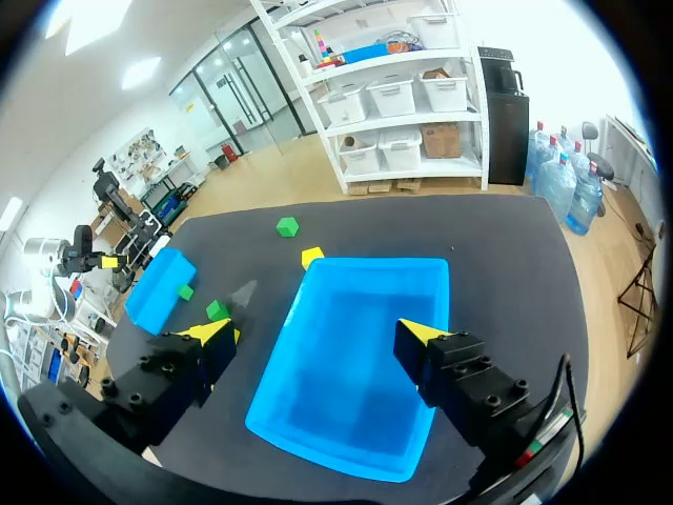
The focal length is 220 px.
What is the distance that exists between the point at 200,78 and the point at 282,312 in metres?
4.576

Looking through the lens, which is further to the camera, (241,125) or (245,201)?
(241,125)

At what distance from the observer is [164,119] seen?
3224mm

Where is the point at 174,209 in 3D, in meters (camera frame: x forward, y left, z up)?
(3.461, 2.787, 0.666)

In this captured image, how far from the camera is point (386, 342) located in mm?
245

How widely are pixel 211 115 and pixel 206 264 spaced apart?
4306mm

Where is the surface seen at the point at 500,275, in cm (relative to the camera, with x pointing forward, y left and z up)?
(23.5, -24.6, -4.1)

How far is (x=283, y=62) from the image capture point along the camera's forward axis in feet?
7.855

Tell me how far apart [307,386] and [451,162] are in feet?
5.235

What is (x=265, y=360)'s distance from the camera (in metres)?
0.293

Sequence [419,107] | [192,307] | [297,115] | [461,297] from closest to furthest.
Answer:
[461,297], [192,307], [419,107], [297,115]

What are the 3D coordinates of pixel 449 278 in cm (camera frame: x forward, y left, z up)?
(27.0, -17.5, -4.6)

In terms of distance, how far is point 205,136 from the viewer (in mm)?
3852

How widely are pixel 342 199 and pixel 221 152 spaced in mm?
3696

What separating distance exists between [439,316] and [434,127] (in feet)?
4.718

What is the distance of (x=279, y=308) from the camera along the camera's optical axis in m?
0.350

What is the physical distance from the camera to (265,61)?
2.409 metres

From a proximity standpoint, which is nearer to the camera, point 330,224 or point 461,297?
point 461,297

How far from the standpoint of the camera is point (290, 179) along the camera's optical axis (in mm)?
2355

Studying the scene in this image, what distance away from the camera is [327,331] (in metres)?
0.283

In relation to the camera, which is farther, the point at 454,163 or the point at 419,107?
the point at 454,163

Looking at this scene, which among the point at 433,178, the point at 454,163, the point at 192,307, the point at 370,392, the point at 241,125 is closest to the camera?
the point at 370,392

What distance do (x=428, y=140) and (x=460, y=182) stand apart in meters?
0.385
